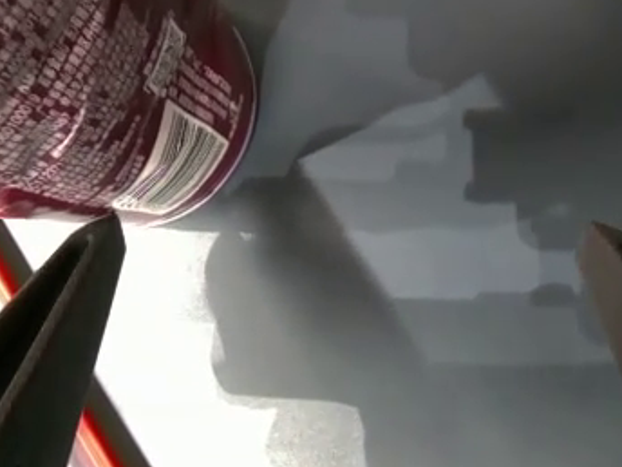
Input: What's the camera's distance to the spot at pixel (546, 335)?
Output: ~159 millimetres
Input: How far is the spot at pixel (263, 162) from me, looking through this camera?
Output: ~170 millimetres
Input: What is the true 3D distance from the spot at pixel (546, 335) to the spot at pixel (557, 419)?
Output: ~23 millimetres
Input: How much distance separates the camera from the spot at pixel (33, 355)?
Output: ~84 millimetres
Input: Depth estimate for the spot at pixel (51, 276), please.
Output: ~99 millimetres
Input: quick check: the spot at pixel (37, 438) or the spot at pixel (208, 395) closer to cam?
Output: The spot at pixel (37, 438)
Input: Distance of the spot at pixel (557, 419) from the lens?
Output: ~157 millimetres
